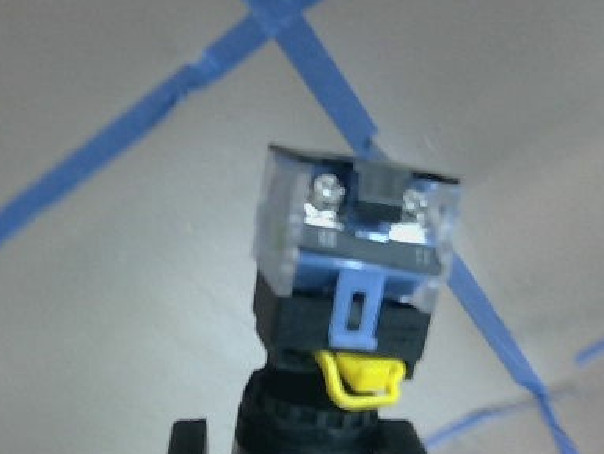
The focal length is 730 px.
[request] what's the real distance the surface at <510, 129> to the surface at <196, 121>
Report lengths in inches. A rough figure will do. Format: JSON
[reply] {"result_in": 4}
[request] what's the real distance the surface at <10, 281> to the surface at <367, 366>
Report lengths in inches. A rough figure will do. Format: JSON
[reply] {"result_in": 6}
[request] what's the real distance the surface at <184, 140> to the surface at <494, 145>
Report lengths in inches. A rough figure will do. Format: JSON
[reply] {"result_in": 4}
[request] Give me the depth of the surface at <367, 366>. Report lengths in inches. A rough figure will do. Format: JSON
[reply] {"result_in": 5}
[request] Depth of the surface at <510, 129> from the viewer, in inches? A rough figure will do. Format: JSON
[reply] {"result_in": 10}
